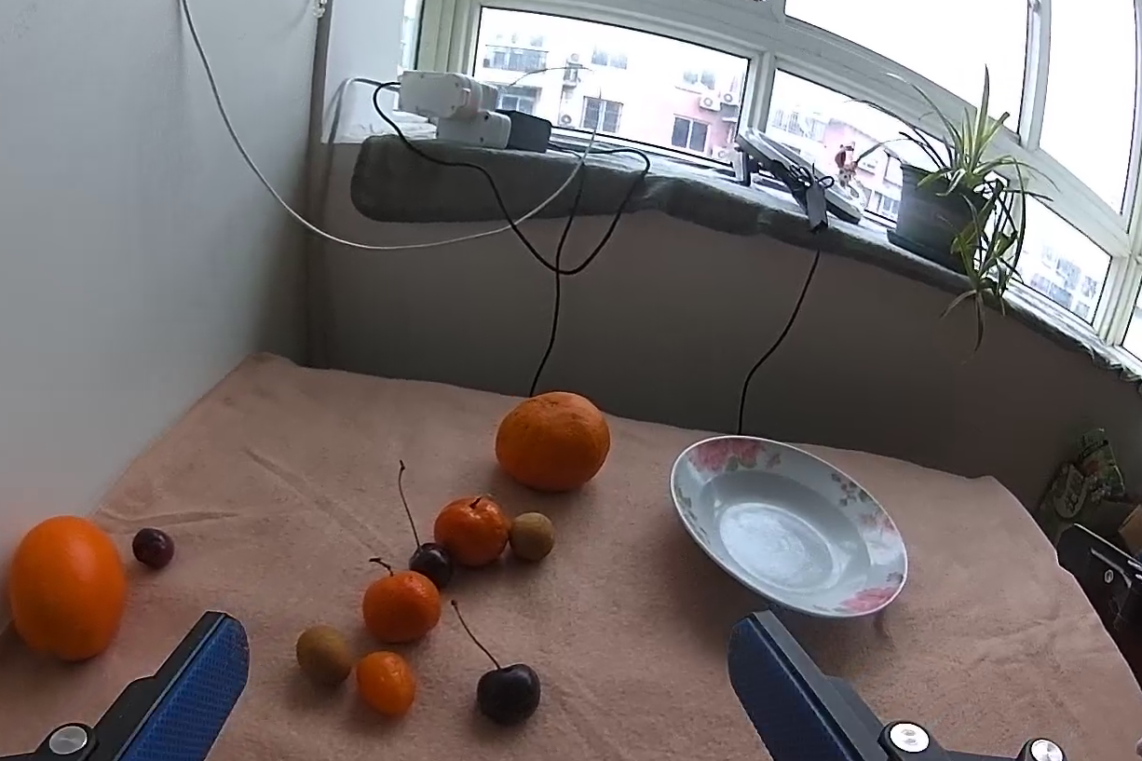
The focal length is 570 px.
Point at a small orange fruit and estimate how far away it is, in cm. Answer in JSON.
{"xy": [471, 527], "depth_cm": 30.5}
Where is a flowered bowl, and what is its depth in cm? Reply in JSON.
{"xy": [792, 527], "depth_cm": 36.2}
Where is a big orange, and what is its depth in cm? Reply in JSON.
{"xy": [68, 581], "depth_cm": 20.2}
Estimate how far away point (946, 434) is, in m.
0.60
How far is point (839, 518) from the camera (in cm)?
36.0
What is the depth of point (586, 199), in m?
0.51
